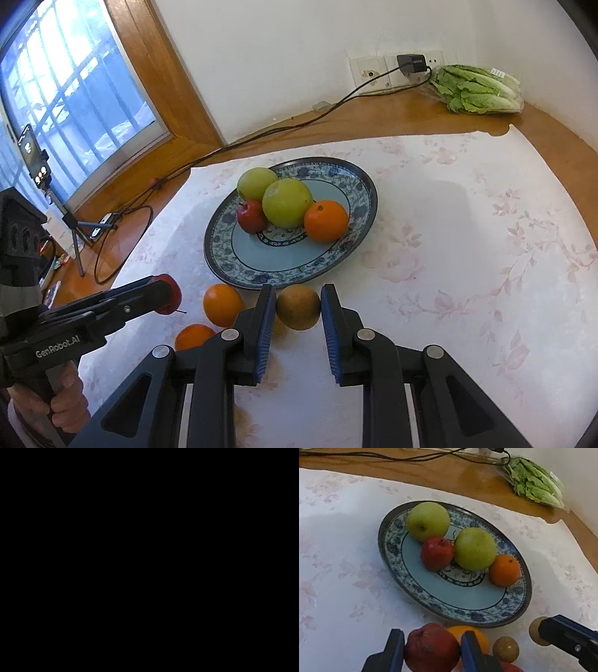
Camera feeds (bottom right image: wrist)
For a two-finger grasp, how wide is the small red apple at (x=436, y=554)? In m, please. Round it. 0.03 m
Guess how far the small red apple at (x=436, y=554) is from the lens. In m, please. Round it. 0.20 m
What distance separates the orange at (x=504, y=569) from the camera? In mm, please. 225 mm
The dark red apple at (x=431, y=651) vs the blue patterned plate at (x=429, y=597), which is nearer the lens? The dark red apple
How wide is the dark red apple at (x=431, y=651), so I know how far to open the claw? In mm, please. 31 mm
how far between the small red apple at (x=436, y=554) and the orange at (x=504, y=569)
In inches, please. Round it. 3 in
